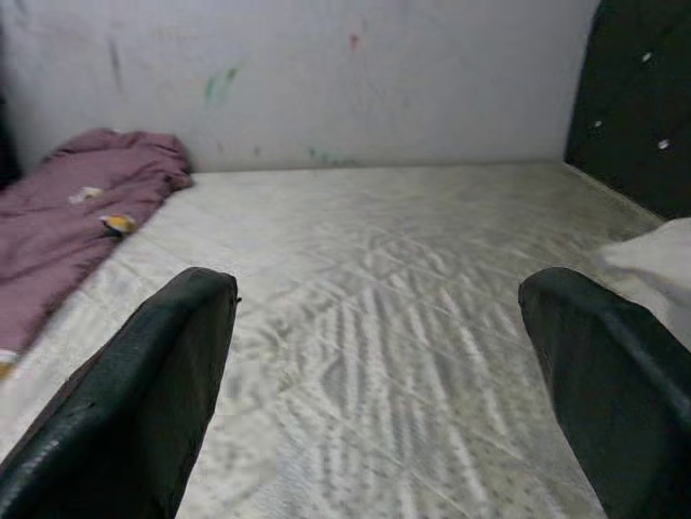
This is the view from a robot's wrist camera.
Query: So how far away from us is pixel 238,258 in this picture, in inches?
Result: about 36.3 in
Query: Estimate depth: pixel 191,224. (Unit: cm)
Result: about 108.7 cm
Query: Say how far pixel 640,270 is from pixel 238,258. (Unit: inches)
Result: about 28.6 in
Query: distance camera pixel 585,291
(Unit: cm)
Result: about 8.5 cm
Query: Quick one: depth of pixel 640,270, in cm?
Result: about 68.7 cm
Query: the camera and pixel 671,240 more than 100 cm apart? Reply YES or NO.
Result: NO
